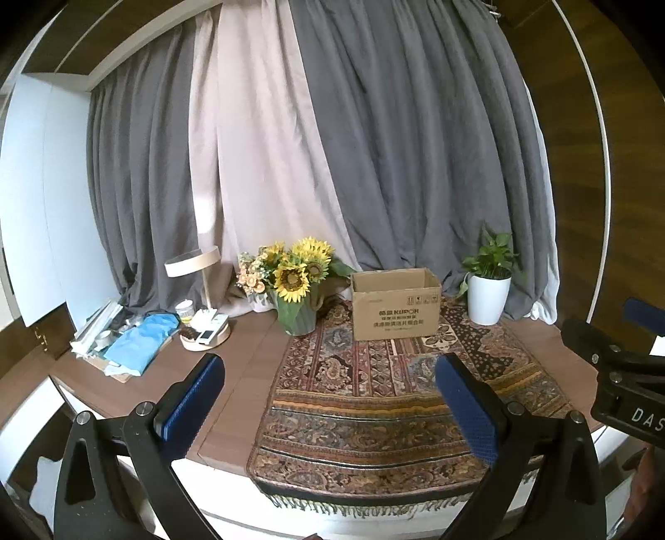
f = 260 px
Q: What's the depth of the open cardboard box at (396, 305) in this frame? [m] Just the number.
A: 0.629
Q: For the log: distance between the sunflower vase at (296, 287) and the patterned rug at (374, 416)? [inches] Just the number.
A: 13.7
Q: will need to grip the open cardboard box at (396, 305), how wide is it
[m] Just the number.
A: 0.231
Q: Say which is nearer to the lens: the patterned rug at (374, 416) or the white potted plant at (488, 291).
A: patterned rug
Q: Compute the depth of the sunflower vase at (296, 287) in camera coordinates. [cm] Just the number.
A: 61.9
